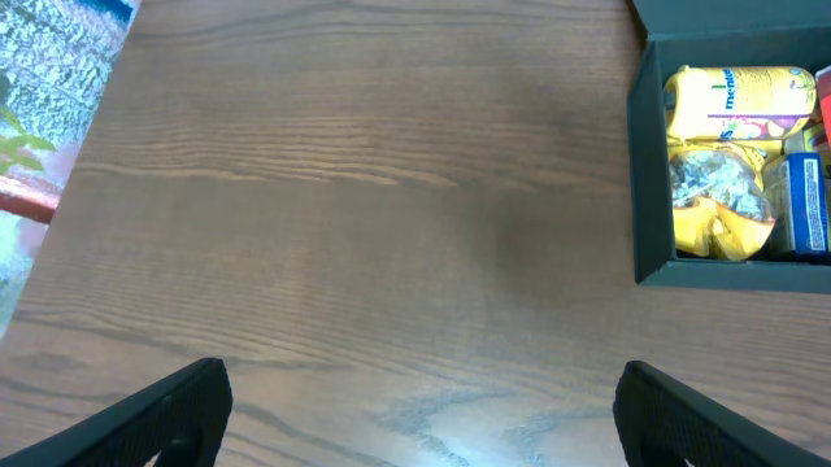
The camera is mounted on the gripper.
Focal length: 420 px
Input: Distance from the jaw tips to the box seen at (708, 33) along the approach axis, in inches? Just the number.
Output: 11.1
Input: to point at the box seen at (708, 33) how must the gripper move in left right and up down
I need it in inches. Just the number. Use signs: + is right and down.
Output: [+8.6, -2.7]
